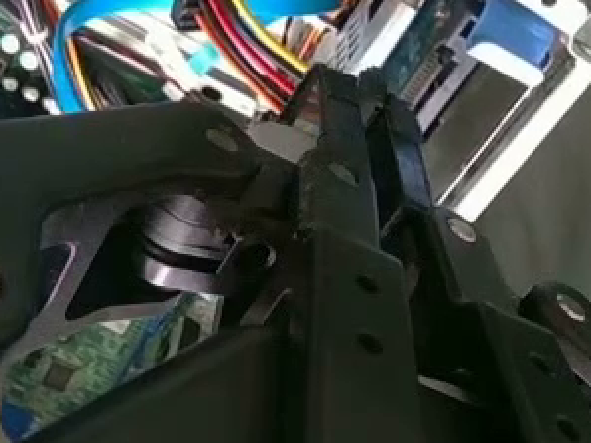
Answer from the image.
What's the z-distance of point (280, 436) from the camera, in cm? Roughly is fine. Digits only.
8
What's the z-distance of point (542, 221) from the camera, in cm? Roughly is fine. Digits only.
28
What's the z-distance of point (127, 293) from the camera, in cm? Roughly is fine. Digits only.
11
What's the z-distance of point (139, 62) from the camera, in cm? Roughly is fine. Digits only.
28
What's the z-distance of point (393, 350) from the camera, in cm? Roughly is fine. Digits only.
8
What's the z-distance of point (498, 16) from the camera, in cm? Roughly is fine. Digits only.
16
